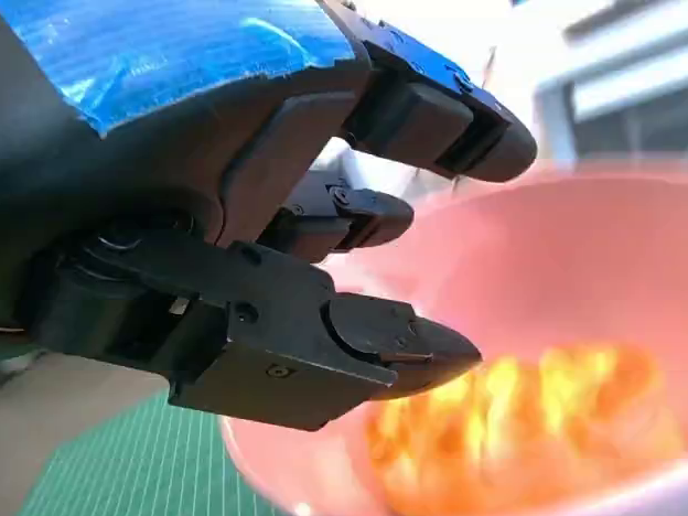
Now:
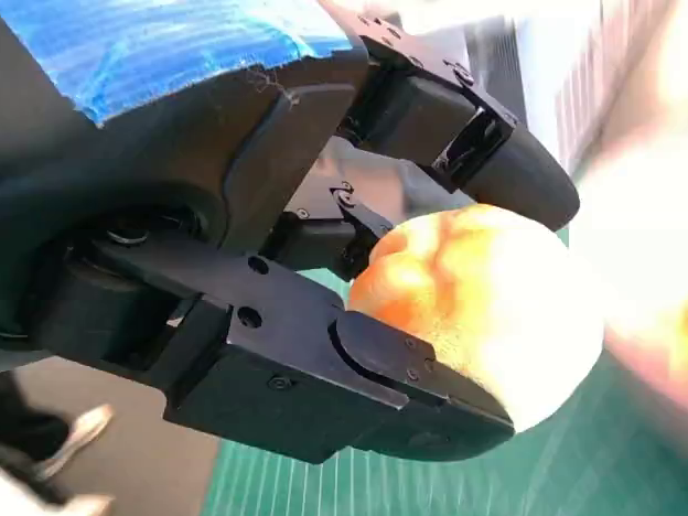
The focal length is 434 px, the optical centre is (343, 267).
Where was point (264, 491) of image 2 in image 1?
out of view
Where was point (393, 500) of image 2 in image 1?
out of view
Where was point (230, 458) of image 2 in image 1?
out of view
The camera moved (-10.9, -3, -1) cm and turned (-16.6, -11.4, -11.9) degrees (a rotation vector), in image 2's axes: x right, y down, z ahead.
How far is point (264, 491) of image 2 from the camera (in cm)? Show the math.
Match in image 1: out of view, so can't triangulate
Estimated depth ≈ 27.2 cm
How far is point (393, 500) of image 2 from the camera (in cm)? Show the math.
Match in image 1: out of view, so can't triangulate
Estimated depth ≈ 24.2 cm
